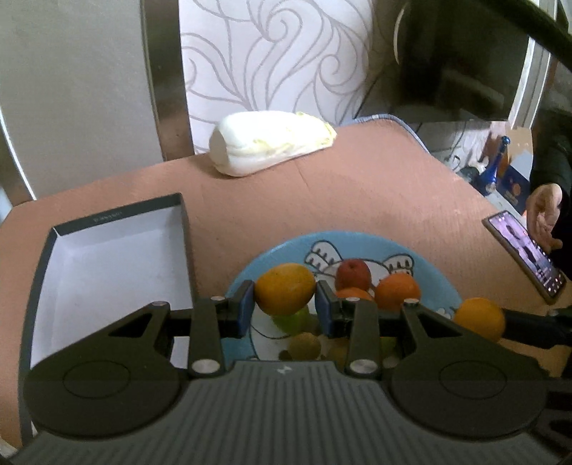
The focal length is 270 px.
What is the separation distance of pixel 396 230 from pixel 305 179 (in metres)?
0.139

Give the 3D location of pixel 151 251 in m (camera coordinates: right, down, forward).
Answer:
(-0.140, 0.028, 0.254)

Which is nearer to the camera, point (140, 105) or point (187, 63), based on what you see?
point (140, 105)

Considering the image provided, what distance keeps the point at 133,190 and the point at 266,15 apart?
0.381m

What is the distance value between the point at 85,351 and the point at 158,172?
0.357 m

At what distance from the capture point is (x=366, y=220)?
30.5cm

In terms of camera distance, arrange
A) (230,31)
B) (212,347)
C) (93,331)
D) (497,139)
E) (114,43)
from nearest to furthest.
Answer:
(212,347)
(93,331)
(114,43)
(230,31)
(497,139)

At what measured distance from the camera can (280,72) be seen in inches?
18.63

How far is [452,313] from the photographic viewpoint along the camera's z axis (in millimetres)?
188

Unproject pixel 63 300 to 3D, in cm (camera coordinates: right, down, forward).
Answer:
(-23.2, 7.9, 19.9)

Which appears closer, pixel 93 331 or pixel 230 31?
pixel 93 331

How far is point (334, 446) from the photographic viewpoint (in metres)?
0.035

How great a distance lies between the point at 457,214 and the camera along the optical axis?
0.322 meters

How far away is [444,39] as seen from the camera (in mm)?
455

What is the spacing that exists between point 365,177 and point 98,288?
0.366 metres

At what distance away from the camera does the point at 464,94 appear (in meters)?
0.628

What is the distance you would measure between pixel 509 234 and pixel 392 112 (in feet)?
1.317

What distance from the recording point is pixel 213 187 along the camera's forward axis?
33.9 cm

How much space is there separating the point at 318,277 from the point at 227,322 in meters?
0.146

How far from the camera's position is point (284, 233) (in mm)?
285

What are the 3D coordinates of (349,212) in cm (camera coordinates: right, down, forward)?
(7.5, -1.5, 31.4)

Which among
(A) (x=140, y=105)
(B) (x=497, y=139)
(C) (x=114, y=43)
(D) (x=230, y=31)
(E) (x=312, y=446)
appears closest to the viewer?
(E) (x=312, y=446)

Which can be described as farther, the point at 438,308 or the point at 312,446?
the point at 438,308
